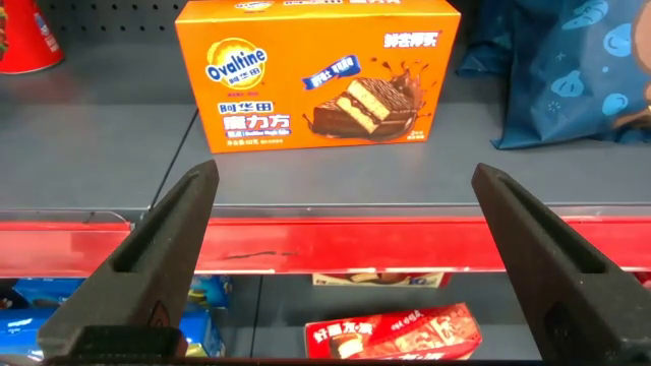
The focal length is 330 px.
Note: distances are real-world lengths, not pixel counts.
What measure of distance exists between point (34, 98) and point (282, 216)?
303mm

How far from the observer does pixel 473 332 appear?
1.610 feet

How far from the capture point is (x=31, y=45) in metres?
0.36

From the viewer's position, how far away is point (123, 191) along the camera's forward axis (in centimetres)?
23.6

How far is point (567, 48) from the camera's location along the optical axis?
25.3 cm

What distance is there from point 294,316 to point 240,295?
11.1cm

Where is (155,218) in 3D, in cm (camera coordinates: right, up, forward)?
(-4.7, -1.0, 9.1)

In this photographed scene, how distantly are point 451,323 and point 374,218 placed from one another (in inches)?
14.32

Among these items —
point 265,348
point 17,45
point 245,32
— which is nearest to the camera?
point 245,32

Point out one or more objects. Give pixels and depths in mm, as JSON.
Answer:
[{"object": "red box", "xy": [396, 333], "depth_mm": 487}, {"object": "orange box", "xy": [316, 70], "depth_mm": 233}]

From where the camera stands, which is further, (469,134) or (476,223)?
(469,134)

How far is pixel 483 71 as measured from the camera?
1.324 feet

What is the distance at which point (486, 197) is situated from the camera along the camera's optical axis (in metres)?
0.12

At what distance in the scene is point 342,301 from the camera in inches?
24.61

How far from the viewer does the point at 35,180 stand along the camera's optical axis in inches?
9.62

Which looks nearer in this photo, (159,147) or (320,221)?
(320,221)

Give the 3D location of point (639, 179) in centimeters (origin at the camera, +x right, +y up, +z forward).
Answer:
(24.0, 0.3, 25.2)

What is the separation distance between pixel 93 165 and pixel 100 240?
0.07 m
